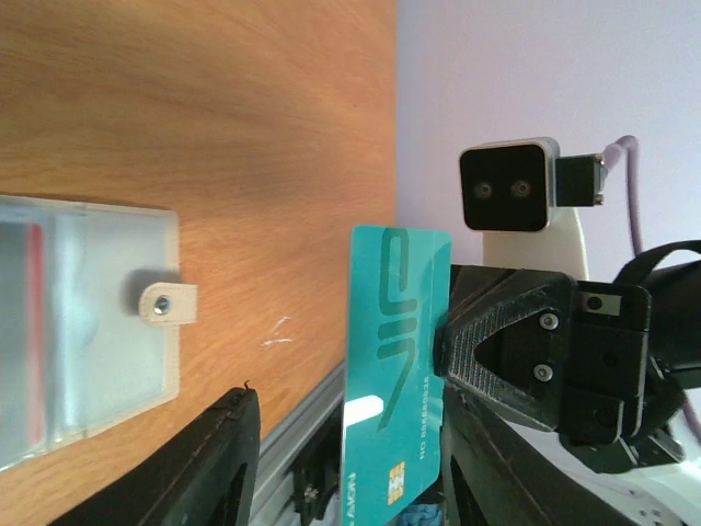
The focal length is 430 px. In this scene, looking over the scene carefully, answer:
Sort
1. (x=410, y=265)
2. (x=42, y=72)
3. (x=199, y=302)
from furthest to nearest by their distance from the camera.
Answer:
(x=199, y=302) → (x=42, y=72) → (x=410, y=265)

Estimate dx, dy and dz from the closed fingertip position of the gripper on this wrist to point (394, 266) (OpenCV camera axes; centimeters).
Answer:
(1.2, -3.2, 2.2)

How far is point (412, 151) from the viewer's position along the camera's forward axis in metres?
0.68

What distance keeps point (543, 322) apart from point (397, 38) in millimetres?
588

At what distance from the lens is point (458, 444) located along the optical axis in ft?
0.29

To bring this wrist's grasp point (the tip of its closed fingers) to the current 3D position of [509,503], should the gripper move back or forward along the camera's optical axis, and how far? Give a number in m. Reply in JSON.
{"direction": "back", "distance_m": 0.033}

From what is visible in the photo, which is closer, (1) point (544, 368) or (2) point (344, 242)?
(1) point (544, 368)

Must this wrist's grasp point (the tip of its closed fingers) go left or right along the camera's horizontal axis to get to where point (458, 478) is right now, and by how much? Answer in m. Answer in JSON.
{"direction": "right", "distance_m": 0.022}

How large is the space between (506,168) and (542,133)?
0.49 m

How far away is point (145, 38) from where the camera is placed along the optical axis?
214mm

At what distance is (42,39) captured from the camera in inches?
6.60

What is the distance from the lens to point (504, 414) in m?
0.16

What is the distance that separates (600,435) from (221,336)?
21.7 cm

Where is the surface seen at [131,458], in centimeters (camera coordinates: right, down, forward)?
(-11.1, 10.2, 21.8)

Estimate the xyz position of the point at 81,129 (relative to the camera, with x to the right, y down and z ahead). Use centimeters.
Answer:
(-11.5, -5.6, 18.4)

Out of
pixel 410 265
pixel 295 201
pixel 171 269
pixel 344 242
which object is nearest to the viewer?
pixel 410 265

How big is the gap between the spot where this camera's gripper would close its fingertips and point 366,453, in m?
0.03

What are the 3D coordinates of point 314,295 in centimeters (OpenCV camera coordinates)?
(-3.1, 3.4, 41.5)

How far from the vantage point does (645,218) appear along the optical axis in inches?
23.23

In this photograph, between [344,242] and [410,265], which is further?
[344,242]

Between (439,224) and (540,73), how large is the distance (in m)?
0.26

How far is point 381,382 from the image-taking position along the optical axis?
0.12 meters

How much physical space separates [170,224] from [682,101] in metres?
0.66

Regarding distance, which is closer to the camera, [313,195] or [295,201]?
[295,201]

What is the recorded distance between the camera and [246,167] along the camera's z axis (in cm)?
30.0

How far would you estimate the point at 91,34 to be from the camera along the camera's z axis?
0.612ft

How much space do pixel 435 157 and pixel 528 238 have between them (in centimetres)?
49.0
